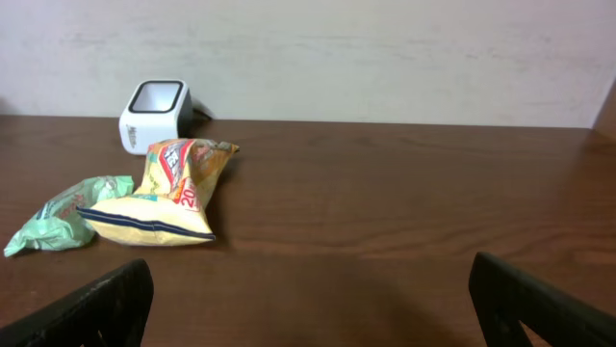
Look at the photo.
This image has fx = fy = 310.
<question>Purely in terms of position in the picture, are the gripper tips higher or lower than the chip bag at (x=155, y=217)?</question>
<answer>In the picture, the gripper tips appear lower than the chip bag at (x=155, y=217).</answer>
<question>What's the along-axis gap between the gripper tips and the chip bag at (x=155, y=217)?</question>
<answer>Estimated 0.172m.</answer>
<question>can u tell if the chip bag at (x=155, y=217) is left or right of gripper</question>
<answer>Going by the photo, left.</answer>
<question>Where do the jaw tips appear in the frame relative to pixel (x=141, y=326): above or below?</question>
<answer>In the frame, the jaw tips are above pixel (x=141, y=326).</answer>
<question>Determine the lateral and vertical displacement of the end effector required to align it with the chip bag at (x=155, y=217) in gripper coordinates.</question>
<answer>Move 0.140m left and 0.087m down.</answer>
